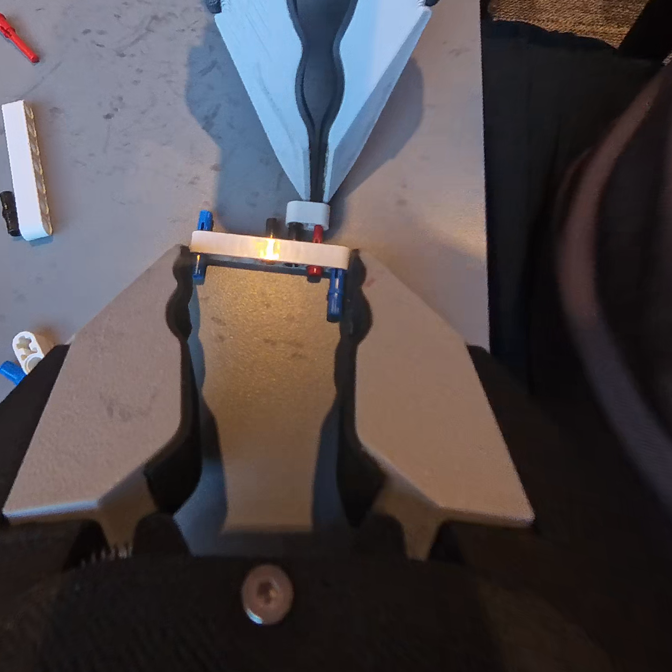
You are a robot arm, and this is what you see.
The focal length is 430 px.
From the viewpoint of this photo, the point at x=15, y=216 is 0.13 m away.
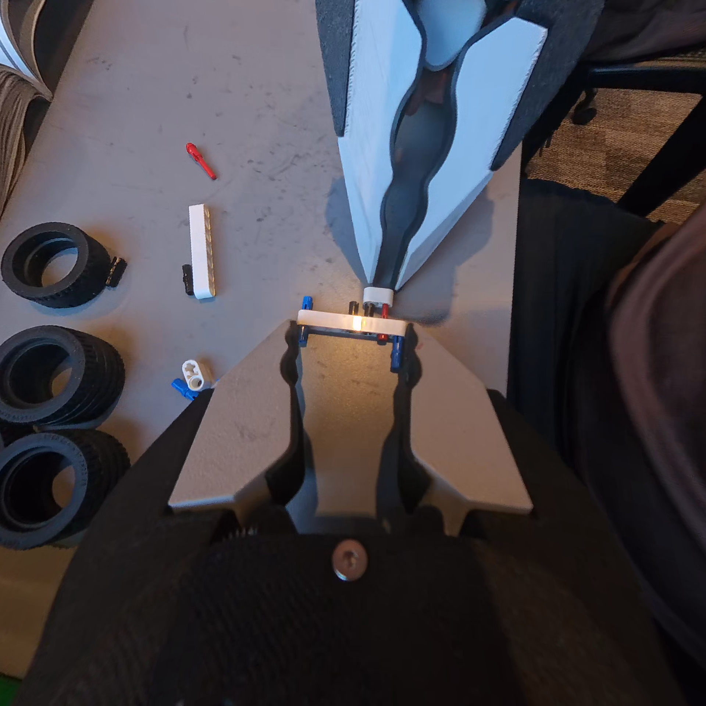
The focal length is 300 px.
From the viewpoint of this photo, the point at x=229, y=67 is 0.19 m away.
